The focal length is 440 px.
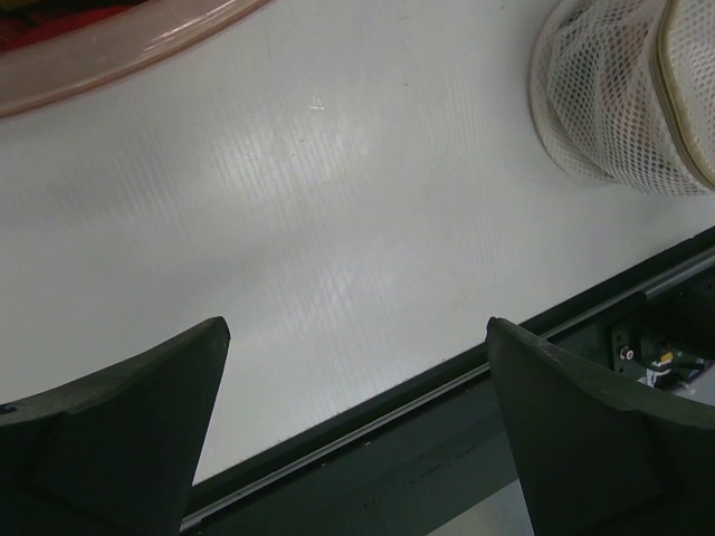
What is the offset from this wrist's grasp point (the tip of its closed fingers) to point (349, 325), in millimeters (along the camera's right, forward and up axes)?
(-7, 185, -21)

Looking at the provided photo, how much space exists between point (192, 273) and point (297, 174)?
0.094 meters

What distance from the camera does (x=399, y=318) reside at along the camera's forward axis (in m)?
0.351

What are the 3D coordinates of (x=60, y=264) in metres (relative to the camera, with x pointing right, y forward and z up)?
(-0.175, 0.254, 0.006)

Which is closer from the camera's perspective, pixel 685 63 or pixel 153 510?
pixel 153 510

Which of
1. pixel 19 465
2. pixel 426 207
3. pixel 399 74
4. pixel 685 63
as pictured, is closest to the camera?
pixel 19 465

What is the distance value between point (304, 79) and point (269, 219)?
9.2 centimetres

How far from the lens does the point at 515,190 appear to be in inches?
14.27

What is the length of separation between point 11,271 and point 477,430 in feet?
1.243

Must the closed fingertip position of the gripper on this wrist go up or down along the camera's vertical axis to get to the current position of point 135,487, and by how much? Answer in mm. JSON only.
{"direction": "down", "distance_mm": 27}

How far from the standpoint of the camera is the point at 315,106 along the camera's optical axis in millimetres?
286

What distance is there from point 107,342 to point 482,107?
0.309 m

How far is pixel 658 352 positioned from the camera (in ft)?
1.516

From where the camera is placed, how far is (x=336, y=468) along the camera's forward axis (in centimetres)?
36.0

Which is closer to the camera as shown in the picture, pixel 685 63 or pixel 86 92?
pixel 86 92

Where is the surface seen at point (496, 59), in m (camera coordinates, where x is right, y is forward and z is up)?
(0.103, 0.327, 0.162)

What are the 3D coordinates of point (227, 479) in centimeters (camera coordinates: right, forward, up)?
(-10.0, 32.8, -15.4)

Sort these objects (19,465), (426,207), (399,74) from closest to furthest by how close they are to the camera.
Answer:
(19,465)
(399,74)
(426,207)

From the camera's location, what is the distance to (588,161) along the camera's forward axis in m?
0.366

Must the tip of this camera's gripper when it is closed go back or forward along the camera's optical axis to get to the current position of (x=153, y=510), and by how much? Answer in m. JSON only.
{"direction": "back", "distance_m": 0.052}

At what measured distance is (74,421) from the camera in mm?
71

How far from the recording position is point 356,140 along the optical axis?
302mm

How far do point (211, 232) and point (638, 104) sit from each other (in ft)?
0.915

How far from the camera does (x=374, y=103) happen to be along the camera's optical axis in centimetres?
30.1

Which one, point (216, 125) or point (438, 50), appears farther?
point (438, 50)

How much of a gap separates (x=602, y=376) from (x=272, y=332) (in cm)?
25.0

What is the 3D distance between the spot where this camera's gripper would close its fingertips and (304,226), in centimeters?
16.6
